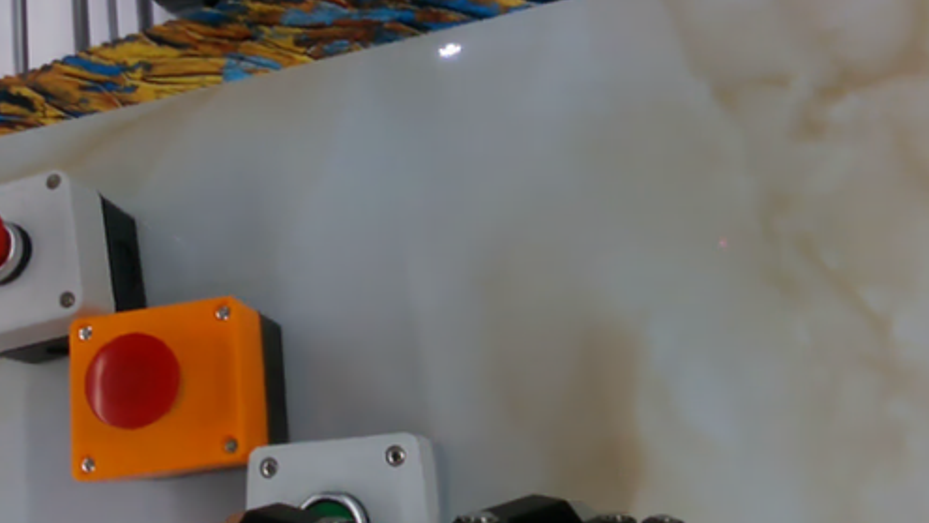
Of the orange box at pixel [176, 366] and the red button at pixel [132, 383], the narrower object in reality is the red button.
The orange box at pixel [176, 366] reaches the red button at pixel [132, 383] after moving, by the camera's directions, 2 cm to the left, 1 cm down and 0 cm forward.
